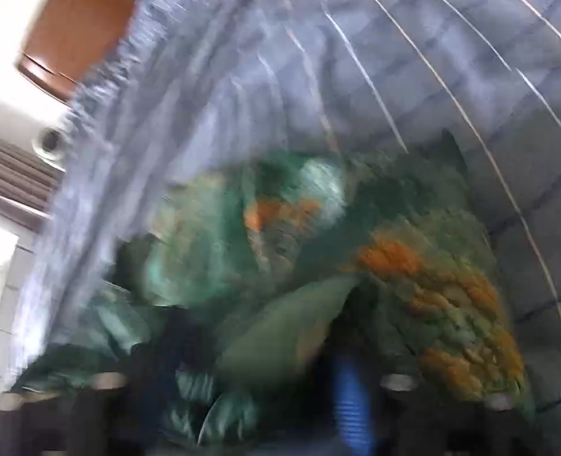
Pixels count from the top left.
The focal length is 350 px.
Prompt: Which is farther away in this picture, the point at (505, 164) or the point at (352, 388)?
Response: My answer is the point at (505, 164).

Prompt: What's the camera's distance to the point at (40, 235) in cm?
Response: It's about 108.2 centimeters away.

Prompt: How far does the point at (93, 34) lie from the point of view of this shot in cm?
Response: Depth: 137.9 centimeters.

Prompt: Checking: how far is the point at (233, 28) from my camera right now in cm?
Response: The point at (233, 28) sits about 54.5 centimeters away.

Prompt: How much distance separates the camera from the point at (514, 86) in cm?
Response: The camera is 16.2 centimeters from the point at (514, 86).

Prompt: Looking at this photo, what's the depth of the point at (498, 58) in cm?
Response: I'd say 17.4 centimeters.

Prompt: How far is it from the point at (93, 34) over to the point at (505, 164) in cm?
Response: Close to 185.5 centimeters.

